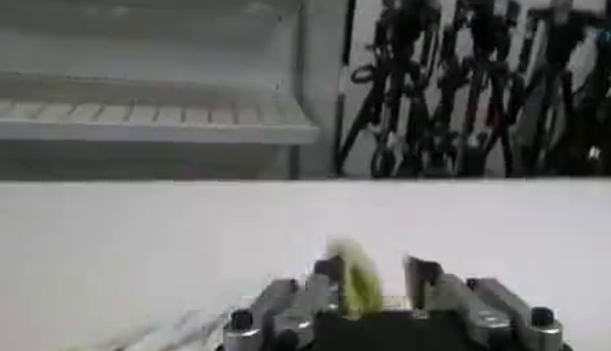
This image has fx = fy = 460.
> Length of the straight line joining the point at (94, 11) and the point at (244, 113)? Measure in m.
0.48
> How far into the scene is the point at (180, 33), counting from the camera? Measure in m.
1.26
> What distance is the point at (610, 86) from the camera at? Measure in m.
1.27
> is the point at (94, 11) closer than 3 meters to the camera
Yes
